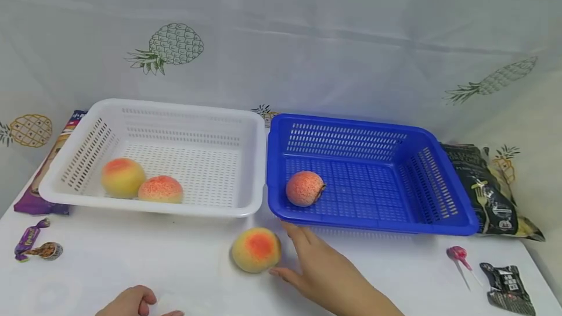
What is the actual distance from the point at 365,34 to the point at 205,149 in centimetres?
38.9

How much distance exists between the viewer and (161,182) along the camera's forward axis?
43.7 cm

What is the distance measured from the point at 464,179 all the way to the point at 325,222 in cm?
35.5

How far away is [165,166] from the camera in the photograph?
0.54 m

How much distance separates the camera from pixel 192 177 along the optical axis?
1.760ft

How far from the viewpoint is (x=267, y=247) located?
1.312ft

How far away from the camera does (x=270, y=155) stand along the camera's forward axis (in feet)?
1.61

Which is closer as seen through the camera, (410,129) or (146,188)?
(146,188)

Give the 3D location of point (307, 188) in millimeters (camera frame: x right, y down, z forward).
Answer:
(48, 62, 489)

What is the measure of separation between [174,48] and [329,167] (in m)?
0.41

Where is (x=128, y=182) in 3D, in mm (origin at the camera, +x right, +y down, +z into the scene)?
(-272, 47, 443)

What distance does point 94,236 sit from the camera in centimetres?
42.9

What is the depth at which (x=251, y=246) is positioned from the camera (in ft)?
1.31

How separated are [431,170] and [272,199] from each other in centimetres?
35.1

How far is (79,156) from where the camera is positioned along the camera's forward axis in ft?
1.43

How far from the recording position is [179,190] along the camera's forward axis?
0.45m

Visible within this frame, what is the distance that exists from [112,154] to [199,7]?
362 millimetres

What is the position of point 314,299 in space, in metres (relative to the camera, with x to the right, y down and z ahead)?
(0.042, 0.196, 0.327)

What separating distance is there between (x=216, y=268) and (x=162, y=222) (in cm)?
13.7

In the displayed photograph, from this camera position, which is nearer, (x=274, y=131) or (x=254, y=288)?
(x=254, y=288)

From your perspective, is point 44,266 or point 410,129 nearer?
point 44,266
